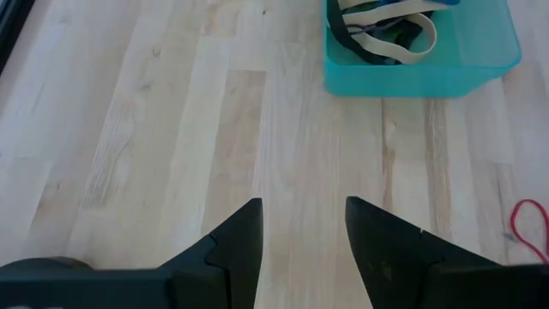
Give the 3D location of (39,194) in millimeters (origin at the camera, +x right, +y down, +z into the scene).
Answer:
(-264, 41, 306)

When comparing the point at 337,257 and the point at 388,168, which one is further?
the point at 388,168

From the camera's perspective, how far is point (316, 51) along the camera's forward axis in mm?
347

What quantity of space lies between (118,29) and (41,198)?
234 mm

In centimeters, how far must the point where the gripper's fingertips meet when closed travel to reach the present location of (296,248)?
18.2

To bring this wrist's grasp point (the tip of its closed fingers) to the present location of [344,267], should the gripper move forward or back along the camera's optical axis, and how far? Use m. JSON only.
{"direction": "forward", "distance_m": 0.160}

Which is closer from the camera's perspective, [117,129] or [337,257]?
[337,257]

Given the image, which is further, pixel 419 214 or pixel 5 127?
pixel 5 127

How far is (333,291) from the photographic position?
26.4cm

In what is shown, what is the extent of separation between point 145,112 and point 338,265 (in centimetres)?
27.6

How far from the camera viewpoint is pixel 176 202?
29.7 centimetres

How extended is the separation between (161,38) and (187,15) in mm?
48

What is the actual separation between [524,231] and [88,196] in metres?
0.454

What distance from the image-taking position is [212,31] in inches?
14.34

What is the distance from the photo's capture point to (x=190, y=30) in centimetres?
36.6

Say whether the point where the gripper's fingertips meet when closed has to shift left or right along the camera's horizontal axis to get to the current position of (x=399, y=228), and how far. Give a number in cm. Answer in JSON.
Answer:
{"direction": "right", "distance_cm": 2.3}

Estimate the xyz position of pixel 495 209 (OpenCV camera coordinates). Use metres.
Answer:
(0.223, 0.052, 0.280)

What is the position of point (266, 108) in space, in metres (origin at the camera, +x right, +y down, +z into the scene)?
(-0.012, -0.057, 0.326)

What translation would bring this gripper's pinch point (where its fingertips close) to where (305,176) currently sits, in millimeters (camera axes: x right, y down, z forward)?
(21, 1, 190)

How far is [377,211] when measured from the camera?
0.292ft

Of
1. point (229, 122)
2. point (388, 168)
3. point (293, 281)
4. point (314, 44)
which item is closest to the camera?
point (293, 281)

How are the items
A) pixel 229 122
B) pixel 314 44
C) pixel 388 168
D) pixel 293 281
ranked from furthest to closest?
1. pixel 314 44
2. pixel 229 122
3. pixel 388 168
4. pixel 293 281

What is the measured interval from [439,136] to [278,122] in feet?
0.591

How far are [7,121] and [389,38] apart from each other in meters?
0.478

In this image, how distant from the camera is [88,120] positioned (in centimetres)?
33.2

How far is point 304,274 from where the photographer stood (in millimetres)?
269

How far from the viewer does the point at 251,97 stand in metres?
0.332
